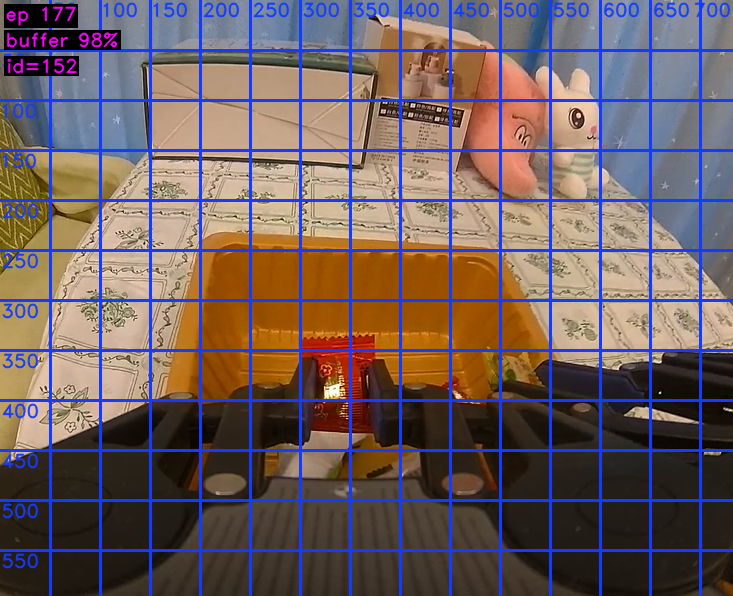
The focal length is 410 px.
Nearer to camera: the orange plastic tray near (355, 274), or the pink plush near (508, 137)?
the orange plastic tray

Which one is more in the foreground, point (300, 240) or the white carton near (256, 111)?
Closer: point (300, 240)

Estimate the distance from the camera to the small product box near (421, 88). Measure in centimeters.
I'd estimate 44.7 centimetres.

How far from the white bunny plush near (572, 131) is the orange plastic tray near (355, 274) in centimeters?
41.8 centimetres or so.

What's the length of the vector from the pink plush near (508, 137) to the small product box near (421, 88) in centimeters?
Straight line: 13.7 centimetres.

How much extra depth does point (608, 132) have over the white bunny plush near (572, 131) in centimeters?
Roughly 25.2 centimetres farther from the camera.

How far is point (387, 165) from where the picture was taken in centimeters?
The camera is 51.2 centimetres from point (387, 165).

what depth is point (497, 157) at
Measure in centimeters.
Looks like 48.6 centimetres.

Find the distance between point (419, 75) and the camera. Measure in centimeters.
Roughly 43.5 centimetres from the viewpoint.

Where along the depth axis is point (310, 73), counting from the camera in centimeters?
Estimated at 40.1 centimetres.

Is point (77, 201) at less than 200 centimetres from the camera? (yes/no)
yes

